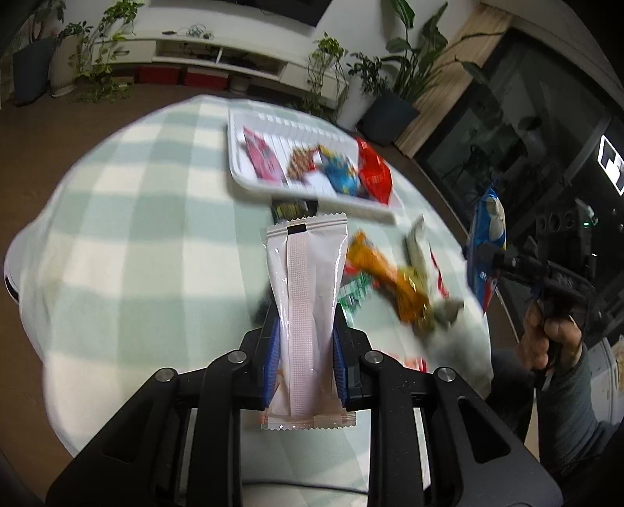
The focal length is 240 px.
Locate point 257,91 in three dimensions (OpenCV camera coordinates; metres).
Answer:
(-0.395, -1.289, 1.648)

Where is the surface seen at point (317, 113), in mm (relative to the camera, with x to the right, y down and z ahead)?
(94, -1056, 1666)

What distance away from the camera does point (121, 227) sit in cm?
17.0

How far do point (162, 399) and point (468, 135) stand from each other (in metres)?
3.094

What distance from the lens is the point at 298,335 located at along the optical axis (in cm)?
9.6

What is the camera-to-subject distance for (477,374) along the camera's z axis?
0.862 ft

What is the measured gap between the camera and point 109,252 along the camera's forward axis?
15.2 cm

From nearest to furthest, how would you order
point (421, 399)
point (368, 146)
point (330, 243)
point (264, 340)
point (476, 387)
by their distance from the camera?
point (421, 399) < point (264, 340) < point (330, 243) < point (476, 387) < point (368, 146)

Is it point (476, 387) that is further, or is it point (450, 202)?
point (450, 202)

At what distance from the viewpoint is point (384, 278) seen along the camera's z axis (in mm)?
256

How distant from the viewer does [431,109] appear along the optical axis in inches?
74.26

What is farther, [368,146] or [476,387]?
[368,146]

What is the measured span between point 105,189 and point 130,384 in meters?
0.188

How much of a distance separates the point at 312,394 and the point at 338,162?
32.9 cm

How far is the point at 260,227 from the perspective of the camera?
246 mm

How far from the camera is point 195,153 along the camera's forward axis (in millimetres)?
269

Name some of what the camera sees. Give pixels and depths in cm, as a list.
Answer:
- white tray [249, 183]: 23.8 cm
- orange packet [390, 273]: 25.4 cm
- long white-and-pink snack packet [305, 304]: 10.1 cm
- green packet [355, 293]: 23.6 cm
- black packet [288, 209]: 25.3 cm
- low white shelf [218, 59]: 118.0 cm

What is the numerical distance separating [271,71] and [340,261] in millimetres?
1914
